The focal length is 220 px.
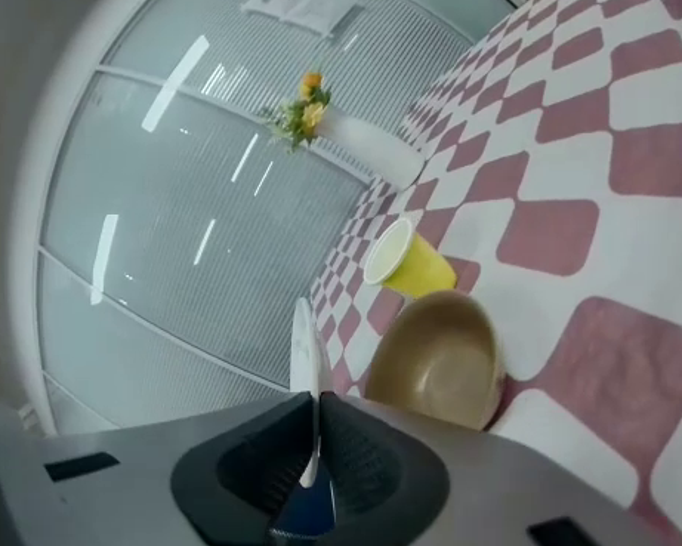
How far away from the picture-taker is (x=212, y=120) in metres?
0.819

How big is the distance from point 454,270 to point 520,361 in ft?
0.467

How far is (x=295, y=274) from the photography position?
40.51 inches

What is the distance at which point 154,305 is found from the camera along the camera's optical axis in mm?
934

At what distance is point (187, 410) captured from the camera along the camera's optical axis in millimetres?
1077

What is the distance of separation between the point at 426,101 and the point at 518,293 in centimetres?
92.3

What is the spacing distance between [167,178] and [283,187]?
22.20 inches

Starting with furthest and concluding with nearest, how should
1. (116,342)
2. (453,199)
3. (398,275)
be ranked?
(116,342)
(453,199)
(398,275)

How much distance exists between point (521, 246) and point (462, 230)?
104 mm

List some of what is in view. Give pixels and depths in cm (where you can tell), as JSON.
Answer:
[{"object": "plate", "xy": [304, 342]}, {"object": "brown bowl", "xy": [437, 361], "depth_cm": 19.5}, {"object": "yellow cup", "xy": [410, 261], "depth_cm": 21.9}]

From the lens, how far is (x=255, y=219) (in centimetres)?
94.8

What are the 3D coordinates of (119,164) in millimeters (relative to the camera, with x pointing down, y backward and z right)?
(-570, -761, -1100)

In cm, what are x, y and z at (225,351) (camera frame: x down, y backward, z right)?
(41.4, -104.6, -60.3)

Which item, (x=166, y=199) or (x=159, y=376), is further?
(x=159, y=376)

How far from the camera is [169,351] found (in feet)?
3.250

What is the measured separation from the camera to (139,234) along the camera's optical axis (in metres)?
0.854

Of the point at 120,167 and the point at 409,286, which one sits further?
the point at 120,167

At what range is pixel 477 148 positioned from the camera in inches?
13.21
